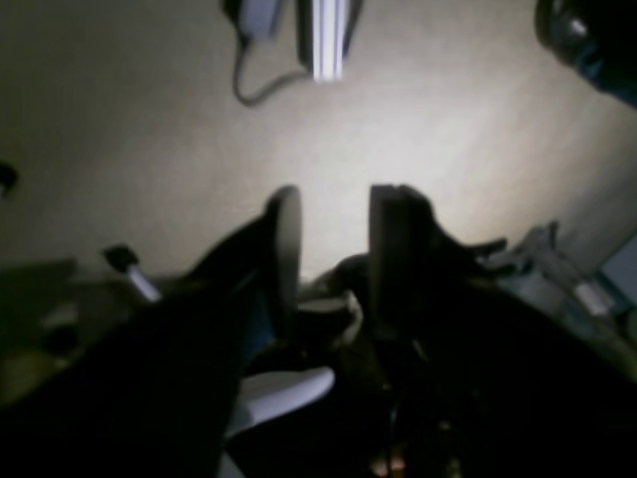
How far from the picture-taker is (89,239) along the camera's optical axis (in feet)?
2.720

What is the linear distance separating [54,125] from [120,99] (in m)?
0.115

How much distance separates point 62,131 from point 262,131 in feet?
1.143

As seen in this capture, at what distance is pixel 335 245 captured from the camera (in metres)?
1.175

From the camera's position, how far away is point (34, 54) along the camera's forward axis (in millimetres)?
559

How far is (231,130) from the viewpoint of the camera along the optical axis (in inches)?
29.80

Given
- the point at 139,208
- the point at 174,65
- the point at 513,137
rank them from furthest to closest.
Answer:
the point at 513,137
the point at 139,208
the point at 174,65

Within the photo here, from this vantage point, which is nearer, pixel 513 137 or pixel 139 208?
pixel 139 208

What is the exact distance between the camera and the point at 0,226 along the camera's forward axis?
736mm

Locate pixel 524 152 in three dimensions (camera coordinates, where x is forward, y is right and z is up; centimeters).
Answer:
(117.0, 70.0, 29.4)

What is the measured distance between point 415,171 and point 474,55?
13.21 inches

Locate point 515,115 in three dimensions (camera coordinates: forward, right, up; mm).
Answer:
(1028, 588, 368)

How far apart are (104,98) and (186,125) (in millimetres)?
135

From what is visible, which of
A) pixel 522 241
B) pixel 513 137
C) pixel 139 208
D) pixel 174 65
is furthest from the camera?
pixel 522 241

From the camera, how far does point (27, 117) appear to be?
61.6 cm

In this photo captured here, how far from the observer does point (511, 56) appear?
871 mm

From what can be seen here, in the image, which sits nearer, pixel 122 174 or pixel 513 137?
pixel 122 174

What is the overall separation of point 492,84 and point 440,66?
0.197 meters

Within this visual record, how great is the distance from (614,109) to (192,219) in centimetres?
142.1

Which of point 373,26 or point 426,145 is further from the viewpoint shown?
point 426,145

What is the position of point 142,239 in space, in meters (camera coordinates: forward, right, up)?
(0.879, -0.409, -0.003)

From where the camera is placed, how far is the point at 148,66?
61.9 cm

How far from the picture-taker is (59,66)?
580 millimetres
